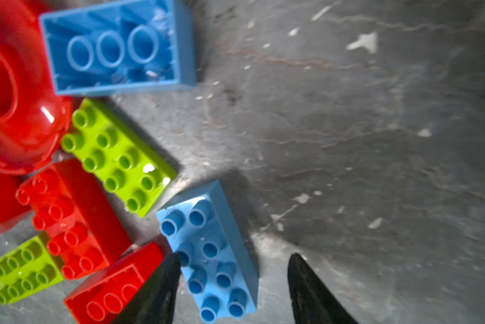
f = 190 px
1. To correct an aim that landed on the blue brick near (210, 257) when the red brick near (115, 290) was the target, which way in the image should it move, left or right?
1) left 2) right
1
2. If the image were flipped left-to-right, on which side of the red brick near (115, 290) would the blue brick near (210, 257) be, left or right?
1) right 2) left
2
